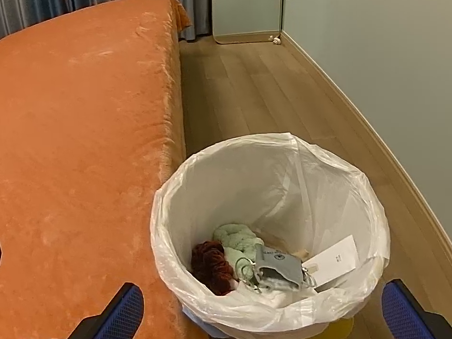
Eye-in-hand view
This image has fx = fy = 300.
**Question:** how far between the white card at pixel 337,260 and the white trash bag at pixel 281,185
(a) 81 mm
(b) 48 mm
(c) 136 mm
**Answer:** c

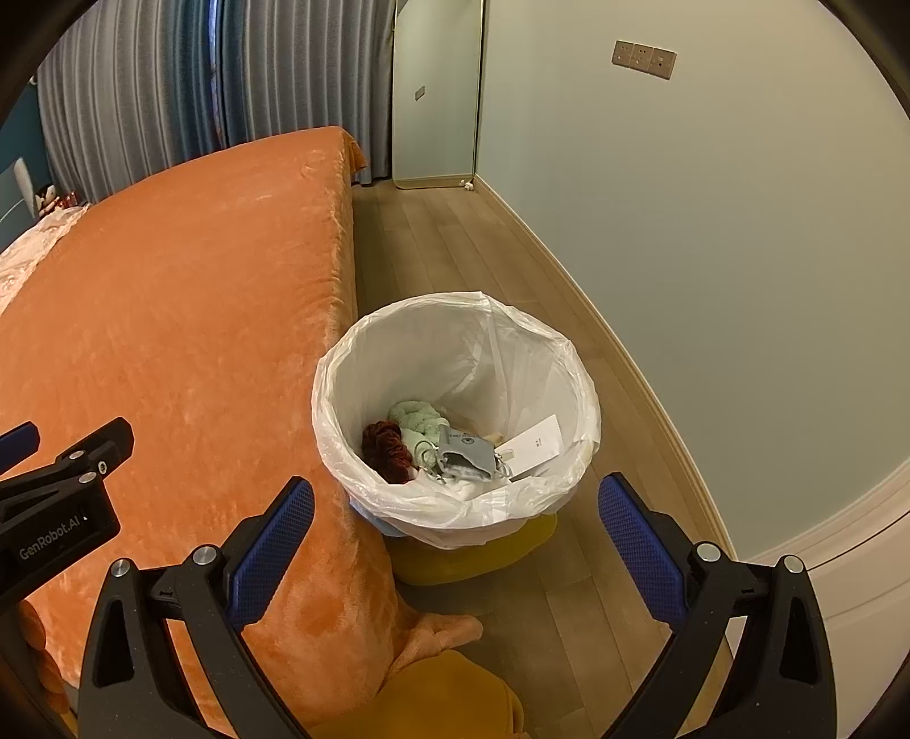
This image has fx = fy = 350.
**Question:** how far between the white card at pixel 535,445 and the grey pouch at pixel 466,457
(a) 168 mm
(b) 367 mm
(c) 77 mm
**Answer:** c

